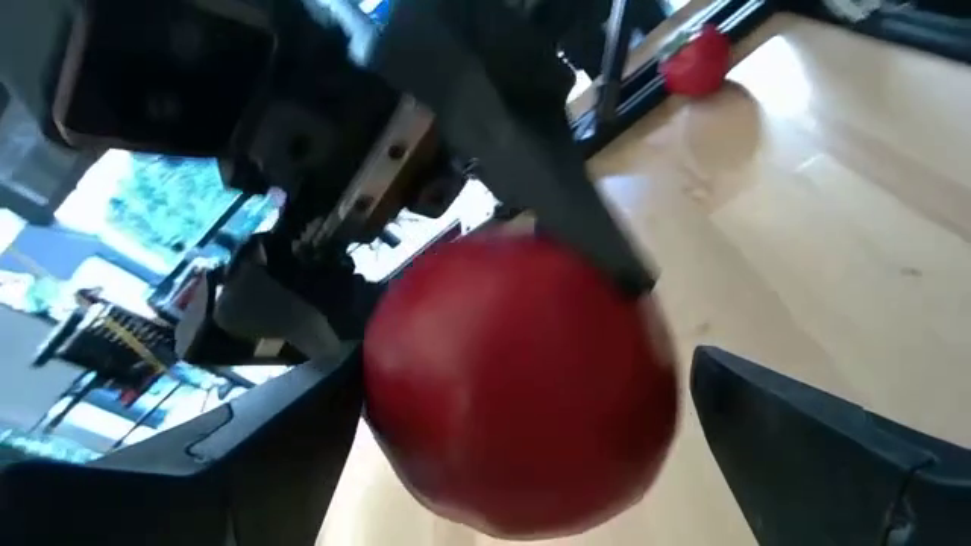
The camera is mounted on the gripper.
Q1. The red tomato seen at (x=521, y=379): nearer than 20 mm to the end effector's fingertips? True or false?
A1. false

